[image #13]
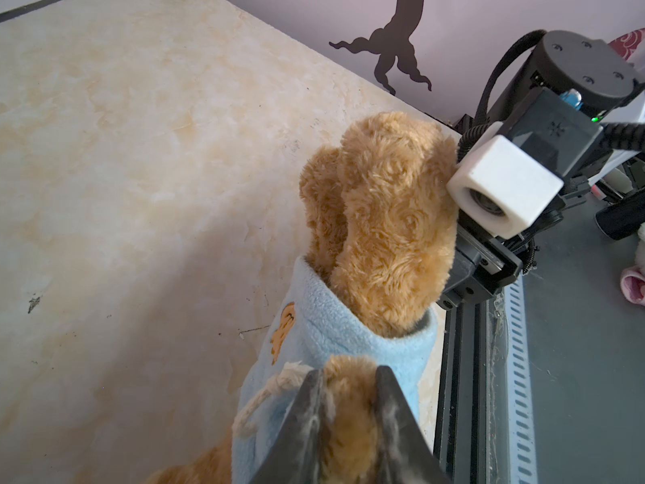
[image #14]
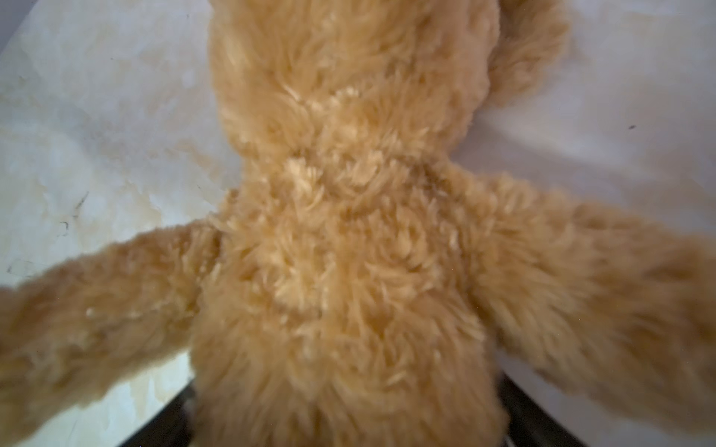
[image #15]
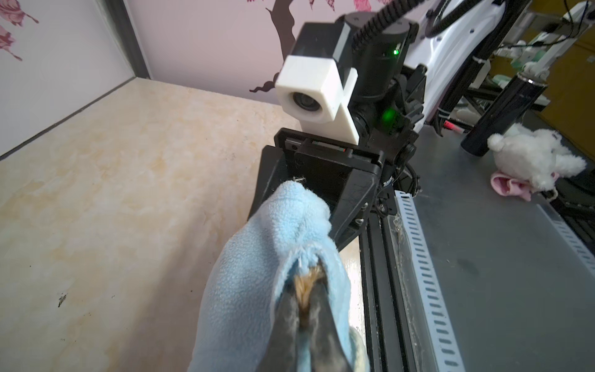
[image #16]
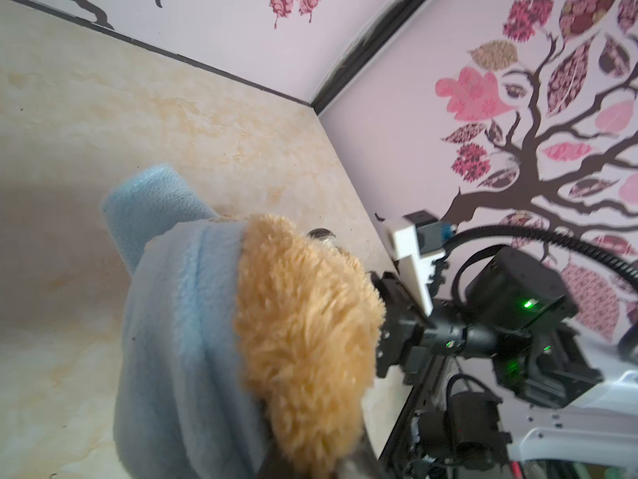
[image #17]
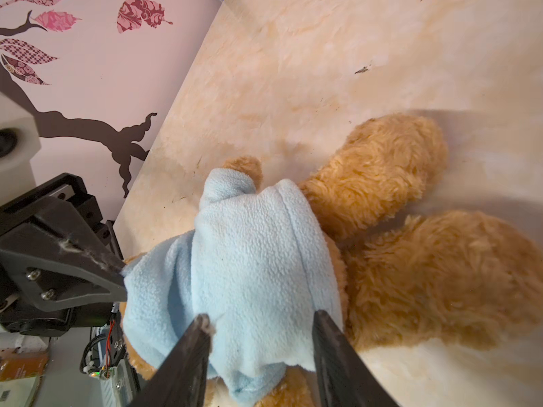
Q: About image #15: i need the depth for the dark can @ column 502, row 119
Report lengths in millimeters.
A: approximately 550 millimeters
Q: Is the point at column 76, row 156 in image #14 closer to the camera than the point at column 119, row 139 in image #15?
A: yes
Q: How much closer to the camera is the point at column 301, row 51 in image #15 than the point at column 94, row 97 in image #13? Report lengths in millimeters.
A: 262 millimeters
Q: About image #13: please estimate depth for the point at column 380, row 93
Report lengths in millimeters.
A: approximately 555 millimeters
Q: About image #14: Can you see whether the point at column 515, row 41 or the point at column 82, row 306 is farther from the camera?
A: the point at column 515, row 41
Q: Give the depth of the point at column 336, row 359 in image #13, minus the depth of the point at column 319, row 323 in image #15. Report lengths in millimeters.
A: 28 millimeters
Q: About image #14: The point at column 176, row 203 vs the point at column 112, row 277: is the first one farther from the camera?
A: yes
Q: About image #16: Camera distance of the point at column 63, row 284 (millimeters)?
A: approximately 241 millimeters
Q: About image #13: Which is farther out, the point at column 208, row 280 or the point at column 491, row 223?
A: the point at column 208, row 280
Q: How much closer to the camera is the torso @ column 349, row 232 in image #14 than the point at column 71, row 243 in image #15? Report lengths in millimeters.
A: 256 millimeters
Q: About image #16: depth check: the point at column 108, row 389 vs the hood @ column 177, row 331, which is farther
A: the point at column 108, row 389
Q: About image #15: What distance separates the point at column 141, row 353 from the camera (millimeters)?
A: approximately 249 millimeters
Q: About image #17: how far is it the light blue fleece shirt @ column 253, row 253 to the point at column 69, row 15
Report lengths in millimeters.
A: approximately 712 millimeters
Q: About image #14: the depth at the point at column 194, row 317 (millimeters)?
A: approximately 78 millimeters
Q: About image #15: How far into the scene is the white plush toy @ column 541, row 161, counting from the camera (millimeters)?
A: approximately 464 millimeters
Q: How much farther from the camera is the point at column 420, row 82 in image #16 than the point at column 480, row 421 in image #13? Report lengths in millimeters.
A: 372 millimeters
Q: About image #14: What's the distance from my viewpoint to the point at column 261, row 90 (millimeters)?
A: approximately 71 millimeters
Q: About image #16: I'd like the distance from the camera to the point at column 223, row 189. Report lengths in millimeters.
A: approximately 419 millimeters
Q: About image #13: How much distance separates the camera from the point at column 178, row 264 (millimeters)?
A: approximately 312 millimeters
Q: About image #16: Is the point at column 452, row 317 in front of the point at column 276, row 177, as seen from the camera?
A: yes
